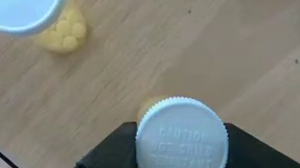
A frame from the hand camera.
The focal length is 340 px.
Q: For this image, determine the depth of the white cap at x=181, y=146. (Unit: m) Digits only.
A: 0.093
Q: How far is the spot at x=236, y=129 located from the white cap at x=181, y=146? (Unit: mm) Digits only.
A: 18
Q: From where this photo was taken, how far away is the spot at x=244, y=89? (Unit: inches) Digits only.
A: 6.1
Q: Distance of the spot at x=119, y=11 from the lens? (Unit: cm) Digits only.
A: 15.4
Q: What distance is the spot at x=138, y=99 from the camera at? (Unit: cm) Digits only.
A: 15.3
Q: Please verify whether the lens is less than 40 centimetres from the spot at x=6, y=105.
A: yes
